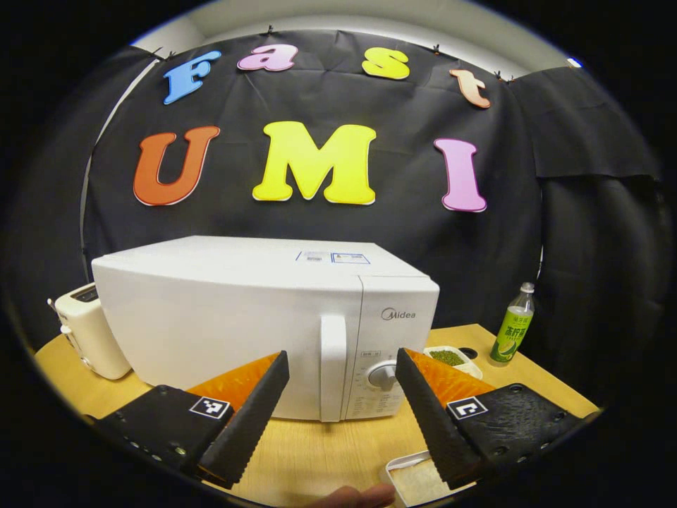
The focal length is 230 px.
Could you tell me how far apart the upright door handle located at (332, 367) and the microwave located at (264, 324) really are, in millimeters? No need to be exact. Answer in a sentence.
The Euclidean distance from the upright door handle located at (332, 367) to the microwave located at (264, 324) measures 70 mm.
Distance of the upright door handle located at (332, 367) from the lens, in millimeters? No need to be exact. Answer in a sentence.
From where the picture was taken, the upright door handle located at (332, 367) is about 169 mm away.
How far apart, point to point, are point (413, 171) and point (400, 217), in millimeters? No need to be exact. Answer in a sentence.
The 3D distance between point (413, 171) and point (400, 217) comes to 165 mm.
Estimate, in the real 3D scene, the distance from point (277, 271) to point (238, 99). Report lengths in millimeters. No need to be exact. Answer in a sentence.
A straight line from point (277, 271) to point (238, 99) would be 730 mm long.
